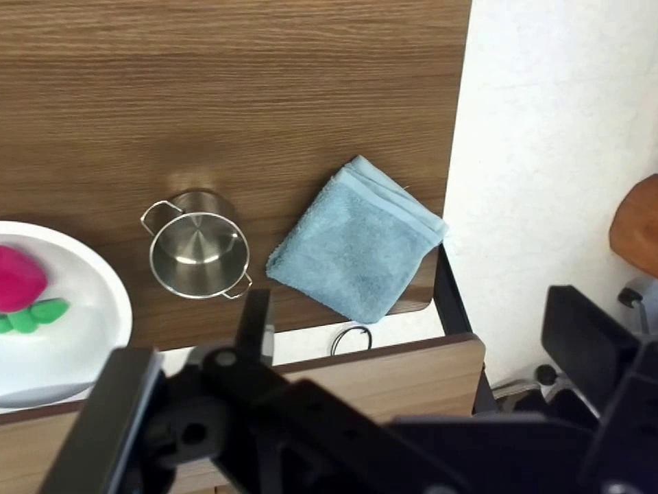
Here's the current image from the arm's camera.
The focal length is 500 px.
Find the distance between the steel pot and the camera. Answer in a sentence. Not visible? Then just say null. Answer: I'd say 0.563 m.
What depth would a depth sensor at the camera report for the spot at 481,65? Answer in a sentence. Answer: The camera is 1.350 m from the spot at 481,65.
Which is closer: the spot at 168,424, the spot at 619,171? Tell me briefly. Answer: Closer: the spot at 168,424
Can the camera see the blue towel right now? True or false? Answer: true
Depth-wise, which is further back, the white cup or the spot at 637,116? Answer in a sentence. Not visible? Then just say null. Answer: null
